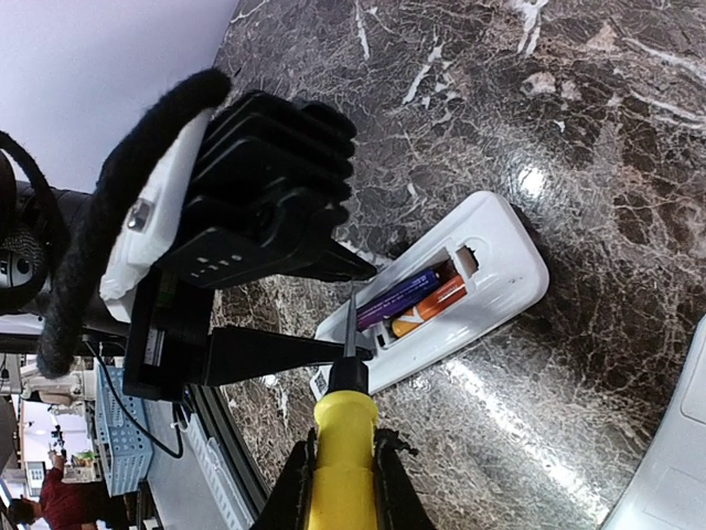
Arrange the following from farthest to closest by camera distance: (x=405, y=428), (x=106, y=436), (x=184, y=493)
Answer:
(x=106, y=436), (x=184, y=493), (x=405, y=428)

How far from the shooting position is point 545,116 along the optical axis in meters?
0.133

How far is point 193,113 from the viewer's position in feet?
0.180

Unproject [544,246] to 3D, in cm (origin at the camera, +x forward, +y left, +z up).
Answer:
(13.3, -7.9, 0.7)

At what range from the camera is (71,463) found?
2.341 m

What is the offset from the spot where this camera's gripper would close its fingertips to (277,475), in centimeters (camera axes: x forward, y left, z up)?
(17.1, 5.2, -11.3)

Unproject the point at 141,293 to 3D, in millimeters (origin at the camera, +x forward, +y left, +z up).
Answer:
(115, 68, -9)

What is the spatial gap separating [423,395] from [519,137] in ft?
0.413

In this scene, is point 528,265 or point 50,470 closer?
point 528,265

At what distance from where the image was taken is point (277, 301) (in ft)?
0.906

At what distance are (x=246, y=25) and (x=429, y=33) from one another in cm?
32.2

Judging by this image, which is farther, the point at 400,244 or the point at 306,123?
the point at 400,244

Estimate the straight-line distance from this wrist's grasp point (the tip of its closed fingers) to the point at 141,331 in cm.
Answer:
7.7

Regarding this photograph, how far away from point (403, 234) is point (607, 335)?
0.109m

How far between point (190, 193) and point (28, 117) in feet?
1.957

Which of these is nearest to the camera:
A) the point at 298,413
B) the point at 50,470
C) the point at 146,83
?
the point at 298,413

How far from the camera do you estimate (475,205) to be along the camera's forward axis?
13.8 cm

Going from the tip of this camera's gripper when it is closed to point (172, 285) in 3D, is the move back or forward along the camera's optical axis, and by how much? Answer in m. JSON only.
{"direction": "forward", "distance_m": 0.026}

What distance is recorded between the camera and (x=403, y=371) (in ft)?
0.527

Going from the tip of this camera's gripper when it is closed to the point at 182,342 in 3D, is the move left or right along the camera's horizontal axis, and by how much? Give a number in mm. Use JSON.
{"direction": "left", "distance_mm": 56}

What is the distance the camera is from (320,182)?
67mm

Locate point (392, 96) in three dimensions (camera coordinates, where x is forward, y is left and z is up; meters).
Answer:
(0.202, -0.029, 0.097)

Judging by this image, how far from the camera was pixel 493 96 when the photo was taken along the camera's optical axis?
152 millimetres

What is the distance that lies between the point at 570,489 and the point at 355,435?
98mm

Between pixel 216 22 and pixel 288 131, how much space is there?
0.557m

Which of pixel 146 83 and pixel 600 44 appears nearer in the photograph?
pixel 600 44

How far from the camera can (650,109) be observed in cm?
9.9
